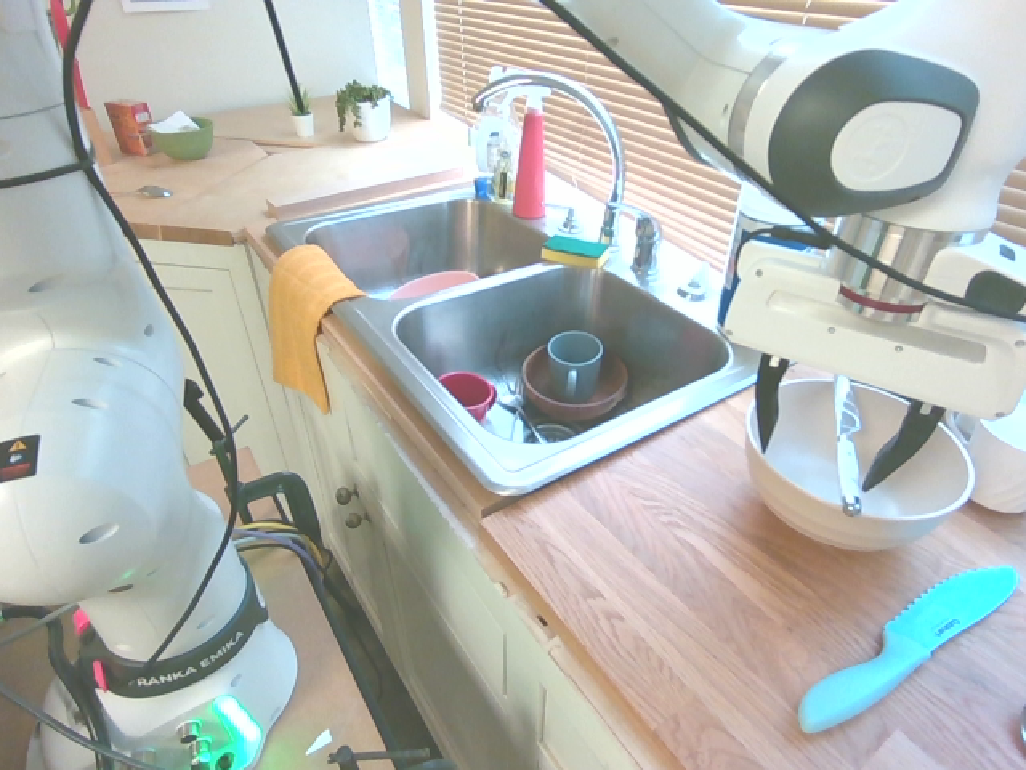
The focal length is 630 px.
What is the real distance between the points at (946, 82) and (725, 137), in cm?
10.9
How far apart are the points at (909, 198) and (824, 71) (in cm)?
8.9
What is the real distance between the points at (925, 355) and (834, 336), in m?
0.057
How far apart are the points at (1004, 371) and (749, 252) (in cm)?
18.0
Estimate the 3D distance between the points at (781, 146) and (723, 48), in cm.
10.9
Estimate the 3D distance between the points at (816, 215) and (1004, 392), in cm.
18.3
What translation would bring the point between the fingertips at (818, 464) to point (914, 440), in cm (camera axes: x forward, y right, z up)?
-6.5, 3.9, 2.6
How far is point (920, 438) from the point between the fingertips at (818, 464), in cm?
8.5
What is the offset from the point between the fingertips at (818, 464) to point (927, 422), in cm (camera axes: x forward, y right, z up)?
-7.6, 4.1, 3.9
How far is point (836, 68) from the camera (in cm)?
31.5
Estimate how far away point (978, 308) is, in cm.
38.5
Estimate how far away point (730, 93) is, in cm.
37.4
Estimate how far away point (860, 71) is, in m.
0.312
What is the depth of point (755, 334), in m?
0.492
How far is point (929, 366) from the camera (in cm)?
42.9
